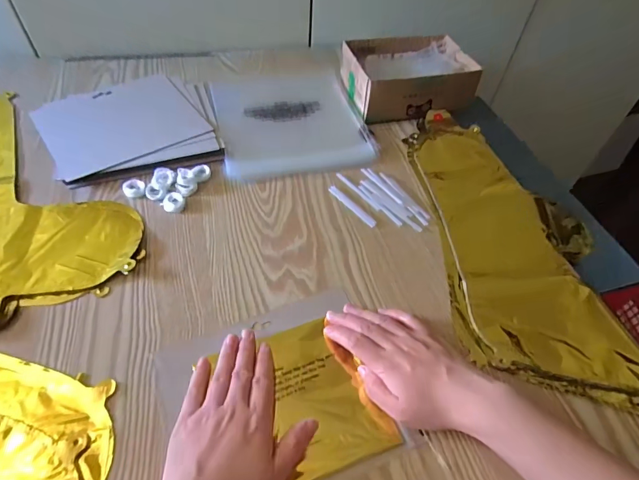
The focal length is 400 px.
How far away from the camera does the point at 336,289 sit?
0.423m

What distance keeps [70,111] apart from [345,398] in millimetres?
541

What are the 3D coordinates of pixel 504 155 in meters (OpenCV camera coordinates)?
(0.299, -0.136, 0.646)

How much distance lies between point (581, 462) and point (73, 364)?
0.413 meters

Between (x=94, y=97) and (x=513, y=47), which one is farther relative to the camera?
(x=513, y=47)

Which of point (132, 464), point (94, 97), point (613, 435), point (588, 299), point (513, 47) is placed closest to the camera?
point (132, 464)

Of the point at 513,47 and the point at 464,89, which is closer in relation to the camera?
the point at 464,89

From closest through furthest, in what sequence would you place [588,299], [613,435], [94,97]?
[613,435] → [588,299] → [94,97]

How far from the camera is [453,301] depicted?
42.0 centimetres

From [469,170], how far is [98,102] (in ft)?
1.780

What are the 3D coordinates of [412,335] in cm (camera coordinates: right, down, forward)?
(8.5, 8.7, 36.5)

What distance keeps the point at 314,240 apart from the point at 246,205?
10.0cm

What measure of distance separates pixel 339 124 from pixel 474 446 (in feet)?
1.470

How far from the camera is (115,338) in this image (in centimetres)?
37.7

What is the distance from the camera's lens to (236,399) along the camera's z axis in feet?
1.071

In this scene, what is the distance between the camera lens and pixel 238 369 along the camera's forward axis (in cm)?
34.9

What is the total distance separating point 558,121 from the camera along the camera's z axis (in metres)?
0.837

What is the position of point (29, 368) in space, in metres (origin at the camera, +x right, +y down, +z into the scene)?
(-0.258, 0.114, 0.355)

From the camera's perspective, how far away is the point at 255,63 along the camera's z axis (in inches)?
28.11

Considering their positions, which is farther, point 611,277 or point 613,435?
point 611,277

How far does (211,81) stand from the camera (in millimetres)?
656

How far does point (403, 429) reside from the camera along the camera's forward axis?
336 mm

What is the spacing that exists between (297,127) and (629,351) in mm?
485
